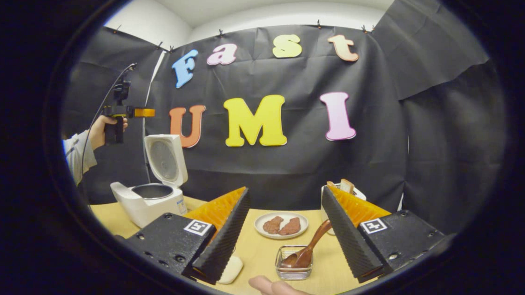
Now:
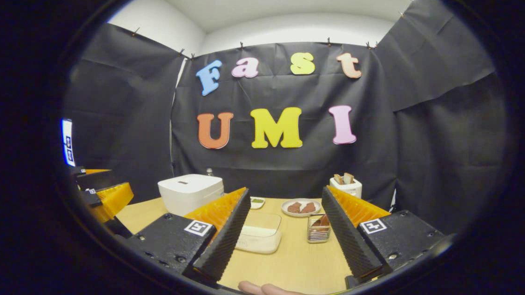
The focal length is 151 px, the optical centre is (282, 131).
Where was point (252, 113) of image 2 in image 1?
[226, 104]
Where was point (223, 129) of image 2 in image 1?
[195, 124]
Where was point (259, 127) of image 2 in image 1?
[233, 120]
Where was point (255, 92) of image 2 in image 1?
[230, 80]
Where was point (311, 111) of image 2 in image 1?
[297, 100]
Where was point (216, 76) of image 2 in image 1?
[191, 66]
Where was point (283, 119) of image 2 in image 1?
[262, 109]
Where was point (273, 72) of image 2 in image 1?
[253, 57]
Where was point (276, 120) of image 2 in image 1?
[253, 111]
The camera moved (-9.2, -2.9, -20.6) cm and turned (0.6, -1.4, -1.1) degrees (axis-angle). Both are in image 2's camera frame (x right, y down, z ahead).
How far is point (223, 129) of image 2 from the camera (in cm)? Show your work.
Same point in image 1: (195, 124)
Lens distortion: too large to triangulate
Depth ≈ 103.4 cm
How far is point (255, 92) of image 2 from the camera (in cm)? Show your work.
Same point in image 1: (230, 80)
Lens distortion: too large to triangulate
Depth ≈ 104.4 cm
